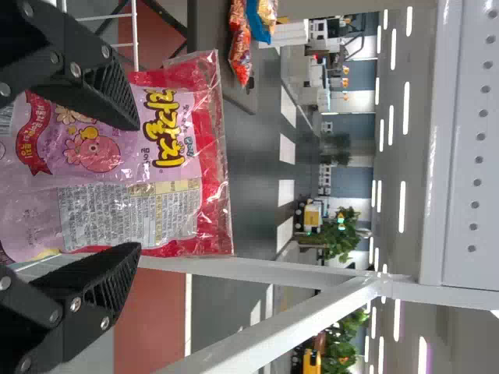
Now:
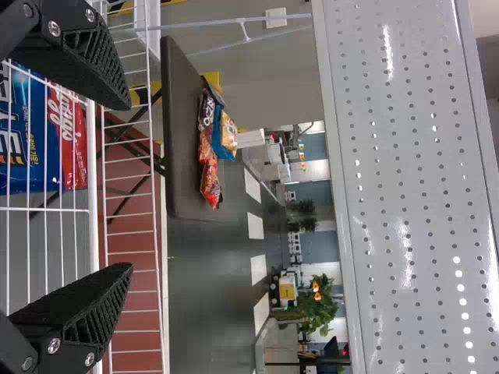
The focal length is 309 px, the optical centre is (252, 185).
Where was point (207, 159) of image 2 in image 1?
[238, 23]
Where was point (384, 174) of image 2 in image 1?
out of view
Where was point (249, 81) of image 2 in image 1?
out of view
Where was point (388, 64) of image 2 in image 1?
out of view
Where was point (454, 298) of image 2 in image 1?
out of view
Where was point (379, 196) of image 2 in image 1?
out of view
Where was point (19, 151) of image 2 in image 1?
out of view
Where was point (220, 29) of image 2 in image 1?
out of view
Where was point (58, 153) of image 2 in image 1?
out of view
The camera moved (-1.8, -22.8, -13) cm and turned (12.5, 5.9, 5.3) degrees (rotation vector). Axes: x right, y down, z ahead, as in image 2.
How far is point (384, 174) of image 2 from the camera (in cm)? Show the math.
Same point in image 1: out of view, so can't triangulate
Depth by eye ≈ 38.0 cm
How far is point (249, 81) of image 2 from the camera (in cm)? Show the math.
Same point in image 1: out of view, so can't triangulate
Depth by eye ≈ 178.3 cm
